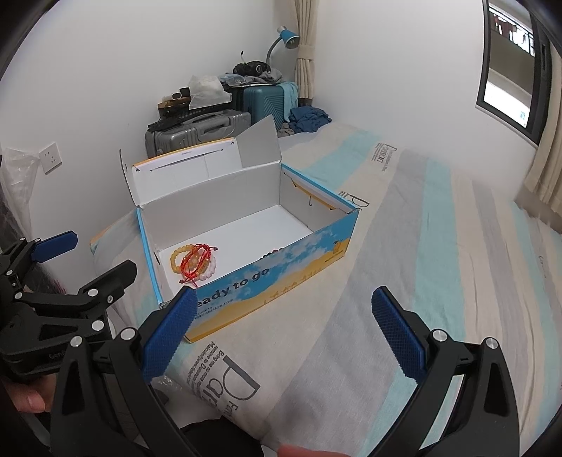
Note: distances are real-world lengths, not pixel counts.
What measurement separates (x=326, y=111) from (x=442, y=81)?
2.445 ft

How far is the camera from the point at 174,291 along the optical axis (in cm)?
33.4

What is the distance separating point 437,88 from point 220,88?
1.09m

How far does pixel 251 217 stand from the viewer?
0.51 metres

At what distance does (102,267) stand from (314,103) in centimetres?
134.0

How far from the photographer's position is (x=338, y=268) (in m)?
0.41

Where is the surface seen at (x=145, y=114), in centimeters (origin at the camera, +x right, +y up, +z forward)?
(-60.8, 49.2, 69.0)

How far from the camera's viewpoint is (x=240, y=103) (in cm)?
91.0

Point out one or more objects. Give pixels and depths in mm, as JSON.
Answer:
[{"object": "striped bed", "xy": [439, 246], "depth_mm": 494}]

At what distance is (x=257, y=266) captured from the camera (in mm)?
266

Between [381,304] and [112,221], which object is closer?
[381,304]

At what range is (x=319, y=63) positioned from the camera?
1.00 metres

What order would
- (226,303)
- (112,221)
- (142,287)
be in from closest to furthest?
(226,303)
(142,287)
(112,221)

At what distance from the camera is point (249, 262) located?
40.6 centimetres

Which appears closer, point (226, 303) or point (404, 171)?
point (226, 303)

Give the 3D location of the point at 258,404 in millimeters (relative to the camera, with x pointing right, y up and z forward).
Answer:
(-38, -235, 216)

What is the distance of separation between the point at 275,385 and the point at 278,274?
0.533ft

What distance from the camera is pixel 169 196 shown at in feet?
1.19
